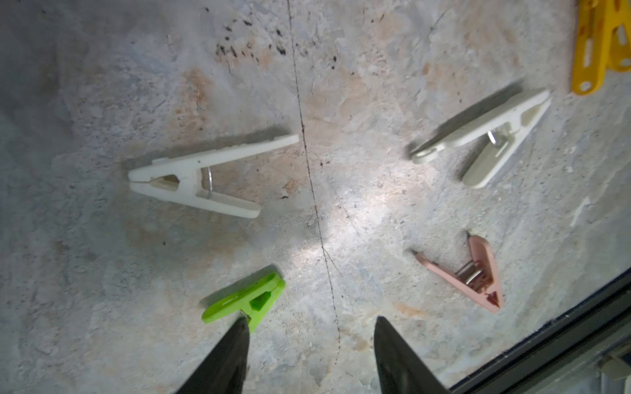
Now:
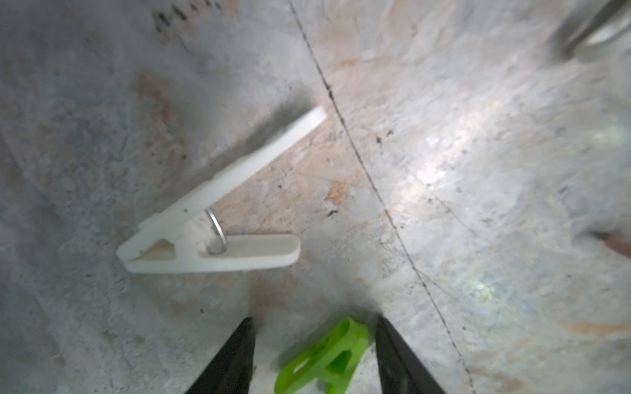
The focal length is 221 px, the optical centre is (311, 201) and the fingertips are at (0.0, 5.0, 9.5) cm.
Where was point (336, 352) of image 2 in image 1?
[260, 291]
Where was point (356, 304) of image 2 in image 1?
[281, 264]
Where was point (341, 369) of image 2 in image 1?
[259, 307]
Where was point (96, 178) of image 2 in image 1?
[124, 117]
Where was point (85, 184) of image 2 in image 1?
[112, 118]
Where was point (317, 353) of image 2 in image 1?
[245, 292]
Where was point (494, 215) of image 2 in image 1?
[369, 226]
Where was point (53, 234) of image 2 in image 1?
[57, 143]
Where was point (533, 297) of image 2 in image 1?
[381, 283]
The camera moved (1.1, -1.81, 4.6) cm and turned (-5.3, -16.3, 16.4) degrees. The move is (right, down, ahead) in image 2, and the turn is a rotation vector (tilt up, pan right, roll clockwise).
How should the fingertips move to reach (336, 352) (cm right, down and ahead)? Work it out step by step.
In image 1: (260, 291)
Lens distortion: small
Without the rotation = (260, 291) rotated by (5.3, 16.3, -16.4) degrees = (347, 269)
Disparity in y = 269 - 352 = -83 px
Pixels from centre = 269 - 201 = 68 px
Depth = (focal length * move down - pixels from centre * move ahead) / disparity = (221 * (-1.81) - 68 * 4.6) / (-83) = (-400.01 - 312.8) / (-83) = -712.81 / (-83) = 8.6 cm
Right of the camera ≈ 1.0 cm
Down from the camera ≈ 5.5 cm
Offset = (right, down, depth) - fingertips = (1.0, 5.5, 8.6) - (0.0, 5.0, 9.5) = (1.0, 0.5, -0.9) cm
Would closing now pinch that exact spot? yes
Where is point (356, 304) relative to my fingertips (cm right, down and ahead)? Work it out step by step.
In image 1: (281, 264)
Lens distortion: small
Without the rotation = (281, 264) rotated by (5.3, 16.3, -16.4) degrees = (359, 240)
Disparity in y = 240 - 304 = -64 px
Pixels from centre = 240 - 201 = 39 px
Depth = (focal length * move down - pixels from centre * move ahead) / disparity = (221 * (-1.81) - 39 * 4.6) / (-64) = (-400.01 - 179.4) / (-64) = -579.41 / (-64) = 9.1 cm
Right of the camera ≈ 1.8 cm
Down from the camera ≈ 4.0 cm
Offset = (right, down, depth) - fingertips = (1.8, 4.0, 9.1) - (0.0, 5.0, 9.5) = (1.8, -1.0, -0.4) cm
Would closing now pinch that exact spot? maybe
